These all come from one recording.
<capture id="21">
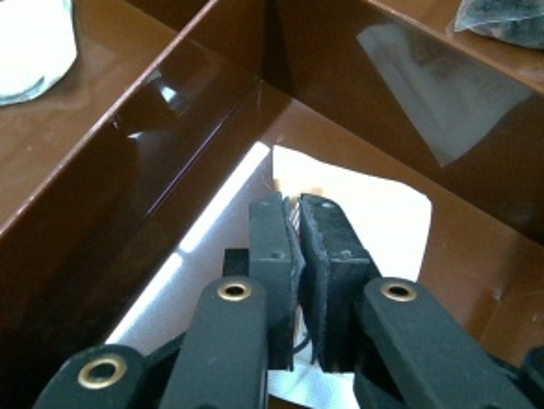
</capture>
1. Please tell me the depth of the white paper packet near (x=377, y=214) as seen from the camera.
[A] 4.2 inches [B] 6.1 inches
A
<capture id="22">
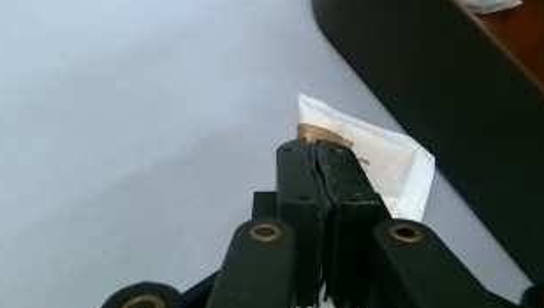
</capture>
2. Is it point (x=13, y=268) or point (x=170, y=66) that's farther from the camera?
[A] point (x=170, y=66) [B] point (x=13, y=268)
A
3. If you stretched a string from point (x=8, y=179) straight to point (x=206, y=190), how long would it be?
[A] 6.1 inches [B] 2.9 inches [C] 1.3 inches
B
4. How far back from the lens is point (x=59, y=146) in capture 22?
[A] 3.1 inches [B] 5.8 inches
B
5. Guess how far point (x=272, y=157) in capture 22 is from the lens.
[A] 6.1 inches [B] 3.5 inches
A
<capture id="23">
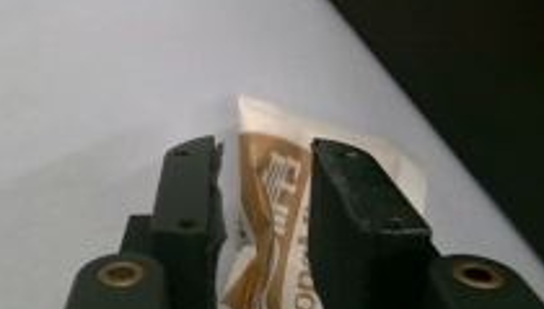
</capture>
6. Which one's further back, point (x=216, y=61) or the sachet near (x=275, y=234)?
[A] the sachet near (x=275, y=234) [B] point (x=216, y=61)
B
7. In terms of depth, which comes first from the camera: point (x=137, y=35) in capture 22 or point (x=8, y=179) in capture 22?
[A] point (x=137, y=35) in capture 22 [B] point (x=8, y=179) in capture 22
B
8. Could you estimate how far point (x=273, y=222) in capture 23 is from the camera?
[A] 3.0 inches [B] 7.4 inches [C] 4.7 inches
C
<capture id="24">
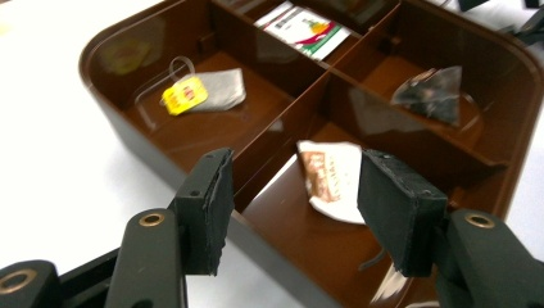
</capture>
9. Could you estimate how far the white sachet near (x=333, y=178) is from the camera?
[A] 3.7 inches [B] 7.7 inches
B
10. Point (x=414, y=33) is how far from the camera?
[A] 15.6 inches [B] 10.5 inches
B
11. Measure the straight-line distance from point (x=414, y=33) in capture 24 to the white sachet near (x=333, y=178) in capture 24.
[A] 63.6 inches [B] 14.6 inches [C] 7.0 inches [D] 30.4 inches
C
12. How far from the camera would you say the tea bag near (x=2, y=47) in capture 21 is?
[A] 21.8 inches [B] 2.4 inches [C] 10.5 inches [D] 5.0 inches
D
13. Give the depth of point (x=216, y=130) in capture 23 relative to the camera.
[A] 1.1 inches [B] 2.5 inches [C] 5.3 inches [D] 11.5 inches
C
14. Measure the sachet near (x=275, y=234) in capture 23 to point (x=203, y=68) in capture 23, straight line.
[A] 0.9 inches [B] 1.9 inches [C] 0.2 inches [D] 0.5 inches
B
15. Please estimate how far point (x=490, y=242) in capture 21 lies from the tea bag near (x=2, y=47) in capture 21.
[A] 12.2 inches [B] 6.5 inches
B
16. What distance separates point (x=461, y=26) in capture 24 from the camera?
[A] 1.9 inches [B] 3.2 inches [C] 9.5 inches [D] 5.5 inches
C
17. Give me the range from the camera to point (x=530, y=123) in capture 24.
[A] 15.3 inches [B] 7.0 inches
B
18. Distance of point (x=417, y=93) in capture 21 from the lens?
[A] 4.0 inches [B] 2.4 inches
A
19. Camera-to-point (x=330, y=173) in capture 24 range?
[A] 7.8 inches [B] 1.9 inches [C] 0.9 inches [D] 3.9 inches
A
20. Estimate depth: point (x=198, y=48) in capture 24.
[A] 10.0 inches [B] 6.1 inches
A
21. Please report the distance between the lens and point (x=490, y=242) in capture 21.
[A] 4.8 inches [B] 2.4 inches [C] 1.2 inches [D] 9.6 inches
A
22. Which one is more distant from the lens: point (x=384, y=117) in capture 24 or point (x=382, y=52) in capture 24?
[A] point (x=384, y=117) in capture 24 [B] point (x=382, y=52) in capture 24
B
